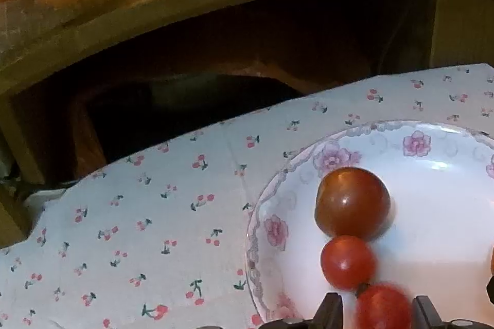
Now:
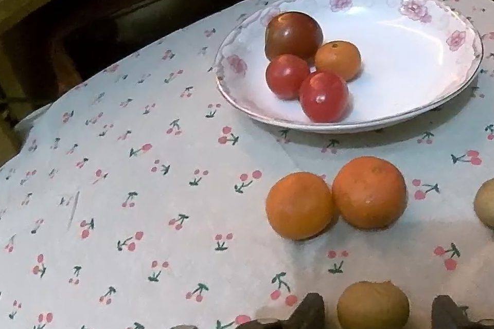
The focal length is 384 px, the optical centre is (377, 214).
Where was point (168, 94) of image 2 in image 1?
[193, 231]
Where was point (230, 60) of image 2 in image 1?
[268, 226]
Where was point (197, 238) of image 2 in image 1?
out of view
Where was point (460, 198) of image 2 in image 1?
out of view
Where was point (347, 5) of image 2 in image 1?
[424, 150]
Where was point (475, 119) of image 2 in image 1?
out of view
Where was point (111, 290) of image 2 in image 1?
out of view
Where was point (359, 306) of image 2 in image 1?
out of view
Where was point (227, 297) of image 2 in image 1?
out of view
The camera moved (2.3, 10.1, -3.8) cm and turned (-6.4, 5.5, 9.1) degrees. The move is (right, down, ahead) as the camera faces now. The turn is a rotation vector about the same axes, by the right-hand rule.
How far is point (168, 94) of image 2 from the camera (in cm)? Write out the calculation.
Same point in image 1: (193, 231)
Lens distortion: too large to triangulate
Estimated depth ≈ 25.9 cm
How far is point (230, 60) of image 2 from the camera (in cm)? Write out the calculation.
Same point in image 1: (268, 226)
Lens distortion: too large to triangulate
Estimated depth ≈ 23.7 cm
